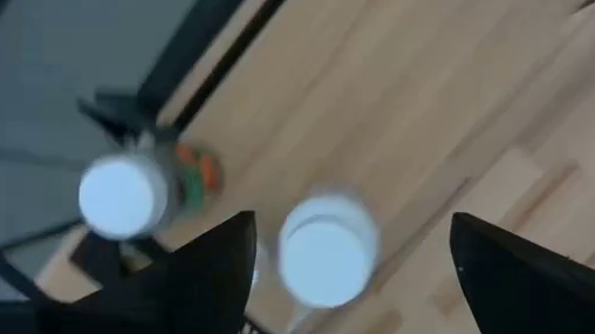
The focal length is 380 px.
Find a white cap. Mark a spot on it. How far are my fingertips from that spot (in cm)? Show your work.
Where the fingertips would meet: pixel (362, 232), depth ≈ 11.0 cm
White cap: pixel (122, 184), depth ≈ 22.8 cm
Ahead = object depth − fingertip depth = 22.8 − 11.0 = 11.8 cm
Right of the fingertips ≈ -13.4 cm
Down from the fingertips ≈ -0.8 cm
Straight-line distance = √(ahead² + right² + down²) = √(11.8² + (-13.4)² + (-0.8)²) = 17.9 cm
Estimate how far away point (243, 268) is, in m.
0.09
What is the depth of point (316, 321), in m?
0.40
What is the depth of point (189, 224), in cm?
34.5
